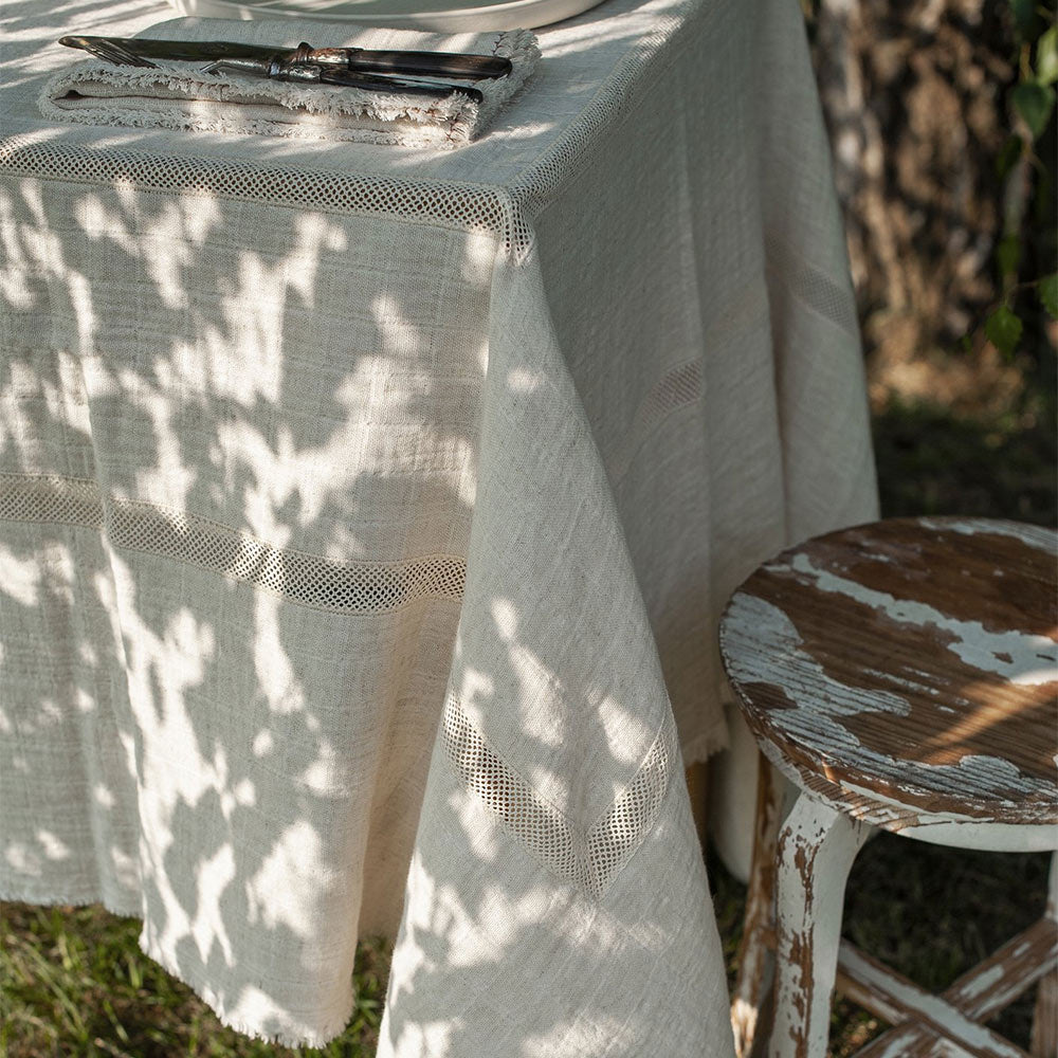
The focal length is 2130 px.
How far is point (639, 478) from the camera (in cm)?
119.0
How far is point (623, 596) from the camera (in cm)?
97.2
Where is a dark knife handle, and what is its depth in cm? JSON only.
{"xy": [415, 62], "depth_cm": 101.9}
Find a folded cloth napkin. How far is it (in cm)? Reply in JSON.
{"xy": [289, 99], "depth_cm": 99.0}
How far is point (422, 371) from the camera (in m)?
0.967
